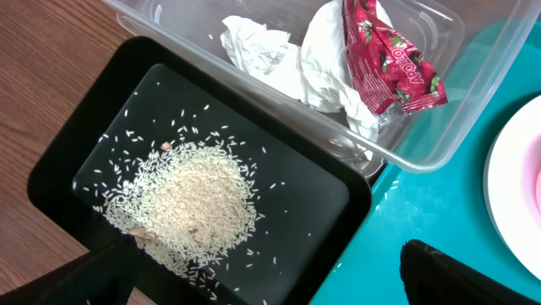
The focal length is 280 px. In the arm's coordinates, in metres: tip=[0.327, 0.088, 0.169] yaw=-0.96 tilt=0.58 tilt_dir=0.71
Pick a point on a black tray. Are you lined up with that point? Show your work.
Black tray: pixel (324, 197)
Going straight down, the gripper lands at: (282, 209)
Offset right in the picture ≈ 0.040 m
Offset up in the picture ≈ 0.011 m
Picture right, in the arm's axes = (cos(yaw), sin(yaw)) = (cos(-0.96), sin(-0.96)) = (0.574, -0.819)
Picture up, in the arm's axes = (-sin(yaw), cos(yaw)) = (0.819, 0.574)
Move = offset right * picture right + offset up * picture up = 0.040 * (0.574, -0.819) + 0.011 * (0.819, 0.574) = (0.032, -0.026) m
Target = tip + move = (0.327, 0.088) + (0.032, -0.026) = (0.359, 0.062) m
Length of the move = sqrt(0.032^2 + (-0.026)^2) = 0.041 m
Lined up (within 0.02 m)? 0.041 >= 0.02, so no
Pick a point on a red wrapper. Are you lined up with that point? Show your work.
Red wrapper: pixel (395, 76)
Going straight down, the gripper lands at: (282, 209)
Offset right in the picture ≈ 0.088 m
Offset up in the picture ≈ 0.106 m
Picture right, in the arm's axes = (cos(yaw), sin(yaw)) = (cos(-0.96), sin(-0.96)) = (0.574, -0.819)
Picture up, in the arm's axes = (-sin(yaw), cos(yaw)) = (0.819, 0.574)
Move = offset right * picture right + offset up * picture up = 0.088 * (0.574, -0.819) + 0.106 * (0.819, 0.574) = (0.137, -0.011) m
Target = tip + move = (0.327, 0.088) + (0.137, -0.011) = (0.464, 0.077) m
Length of the move = sqrt(0.137^2 + (-0.011)^2) = 0.137 m
Lined up (within 0.02 m)? 0.137 >= 0.02, so no
